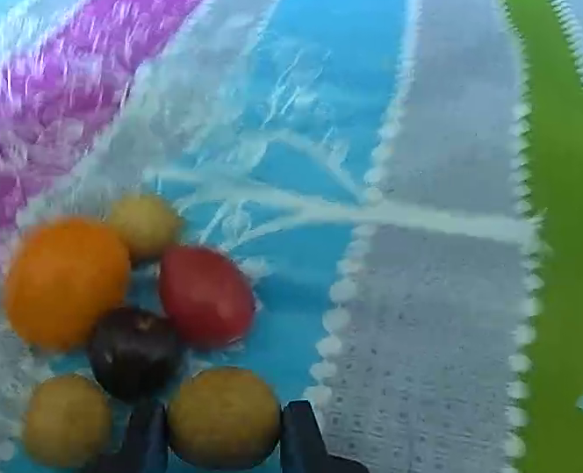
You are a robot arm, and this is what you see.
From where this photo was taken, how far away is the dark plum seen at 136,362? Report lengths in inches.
5.2 in
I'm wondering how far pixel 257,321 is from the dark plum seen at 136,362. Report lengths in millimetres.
40 mm
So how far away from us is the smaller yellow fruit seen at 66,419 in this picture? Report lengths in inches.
4.6 in
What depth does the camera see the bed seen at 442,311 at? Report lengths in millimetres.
159 mm
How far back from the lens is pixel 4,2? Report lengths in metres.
0.294 m
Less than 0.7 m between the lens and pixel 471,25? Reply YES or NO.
YES
